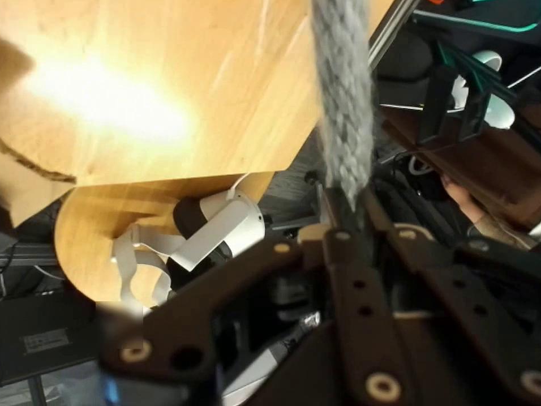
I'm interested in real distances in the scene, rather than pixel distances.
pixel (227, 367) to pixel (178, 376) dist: 0.021 metres.
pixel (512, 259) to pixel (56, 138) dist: 0.250 metres.
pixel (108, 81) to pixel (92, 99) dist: 0.015 metres.
